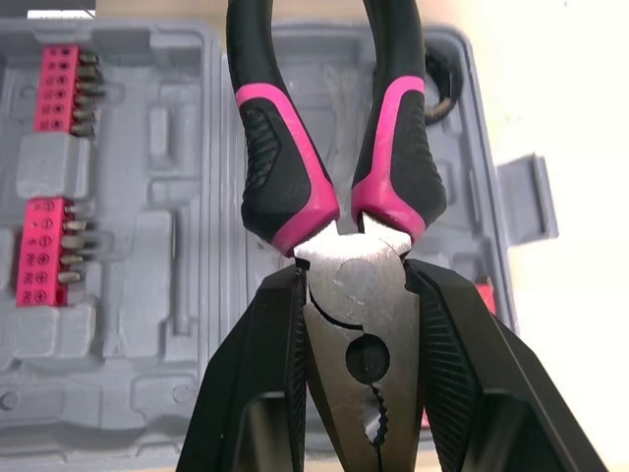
### Based on this photo, what's the distance between the spot at column 110, row 390 and the spot at column 475, row 132 in mm? Format: JSON
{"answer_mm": 206}

### Let me know the depth of the spot at column 255, row 320. Measure in mm. Format: JSON
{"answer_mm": 69}

### Looking at this photo, what's the depth of the spot at column 110, row 390 in mm? Format: JSON
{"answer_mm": 159}

### Checking: how far is the spot at column 154, row 69 from my camera right now in mm? Format: JSON
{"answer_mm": 195}

### Give me the range from the camera to the spot at column 16, row 132. Measure in mm. Format: JSON
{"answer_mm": 183}

### Need depth of the spot at column 475, row 132 from the camera. Measure in mm. Format: JSON
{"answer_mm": 193}

### Tell me how far into the scene the spot at column 134, row 59 sits, measured from the camera. Measure in mm. Format: JSON
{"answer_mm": 195}

### What's the z-distance of the spot at column 118, row 423 from the camera in mm? Format: JSON
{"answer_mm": 157}

